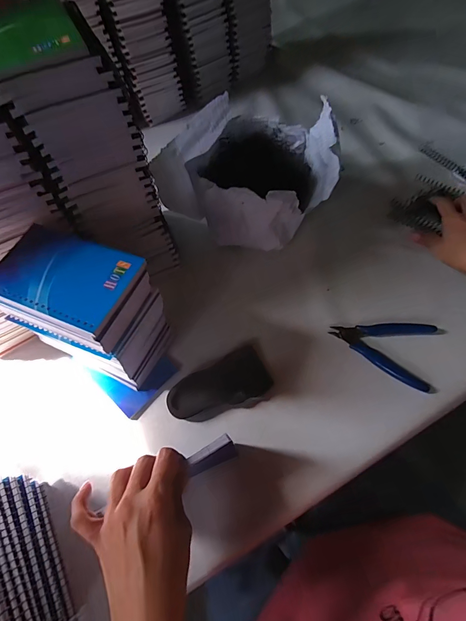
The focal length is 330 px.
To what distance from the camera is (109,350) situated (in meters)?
0.305

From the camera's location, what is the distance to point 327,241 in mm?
483

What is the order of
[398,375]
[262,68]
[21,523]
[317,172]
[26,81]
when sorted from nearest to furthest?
[26,81] → [21,523] → [398,375] → [317,172] → [262,68]

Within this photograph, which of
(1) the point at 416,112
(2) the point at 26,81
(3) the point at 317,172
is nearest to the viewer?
(2) the point at 26,81

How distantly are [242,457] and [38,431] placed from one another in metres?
0.367

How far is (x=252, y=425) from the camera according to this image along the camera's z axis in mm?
373

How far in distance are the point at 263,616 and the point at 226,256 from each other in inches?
18.36

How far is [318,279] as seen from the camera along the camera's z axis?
0.461 metres

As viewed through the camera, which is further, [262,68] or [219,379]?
[262,68]

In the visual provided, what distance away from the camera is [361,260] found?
46.0 centimetres

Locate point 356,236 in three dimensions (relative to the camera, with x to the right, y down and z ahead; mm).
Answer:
(179, -107, 479)

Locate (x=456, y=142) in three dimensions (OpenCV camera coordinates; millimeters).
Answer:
(375, -281, 554)

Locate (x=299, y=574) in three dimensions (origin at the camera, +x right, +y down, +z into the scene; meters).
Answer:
(0.078, 0.311, 0.389)

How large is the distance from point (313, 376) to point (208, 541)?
0.199 meters

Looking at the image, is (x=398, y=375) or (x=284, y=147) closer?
(x=398, y=375)

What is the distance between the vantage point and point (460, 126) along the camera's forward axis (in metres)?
0.563

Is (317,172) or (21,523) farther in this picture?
(317,172)

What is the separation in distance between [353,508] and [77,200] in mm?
514

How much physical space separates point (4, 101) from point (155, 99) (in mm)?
458

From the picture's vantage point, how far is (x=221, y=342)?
16.96 inches

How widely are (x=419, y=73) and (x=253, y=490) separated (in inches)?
29.79

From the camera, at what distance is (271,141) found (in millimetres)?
504

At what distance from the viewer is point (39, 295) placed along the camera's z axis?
28.6 cm
